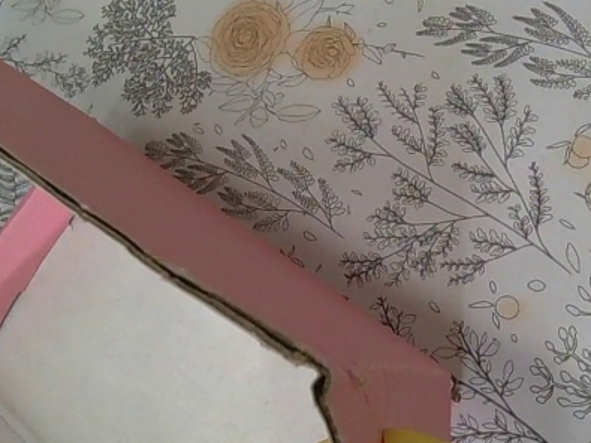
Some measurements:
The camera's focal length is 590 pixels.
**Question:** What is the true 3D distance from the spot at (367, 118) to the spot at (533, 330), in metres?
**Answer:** 0.112

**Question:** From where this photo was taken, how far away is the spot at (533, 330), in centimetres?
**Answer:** 20.9

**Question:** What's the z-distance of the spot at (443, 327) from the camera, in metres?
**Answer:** 0.222

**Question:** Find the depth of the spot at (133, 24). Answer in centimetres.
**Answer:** 31.3

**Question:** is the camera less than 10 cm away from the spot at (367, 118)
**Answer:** no

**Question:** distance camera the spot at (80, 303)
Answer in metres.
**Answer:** 0.280

